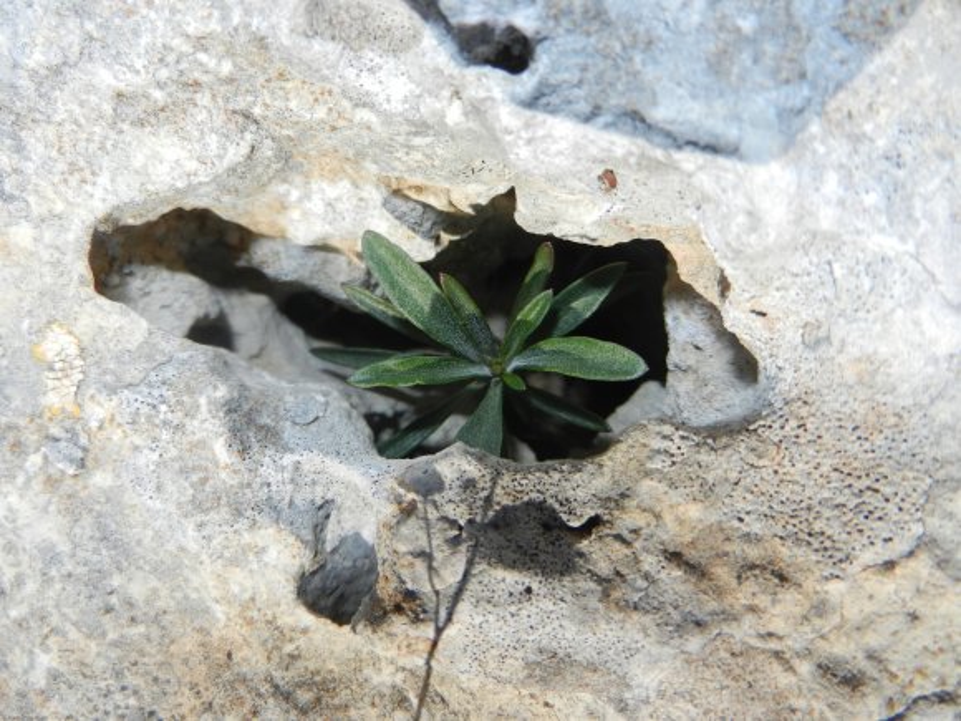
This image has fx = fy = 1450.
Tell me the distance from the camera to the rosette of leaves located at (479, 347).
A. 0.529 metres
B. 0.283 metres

B

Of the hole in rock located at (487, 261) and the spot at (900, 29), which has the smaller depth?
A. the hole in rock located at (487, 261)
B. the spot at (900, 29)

B

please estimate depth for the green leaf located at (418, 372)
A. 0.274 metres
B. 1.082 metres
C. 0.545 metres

A

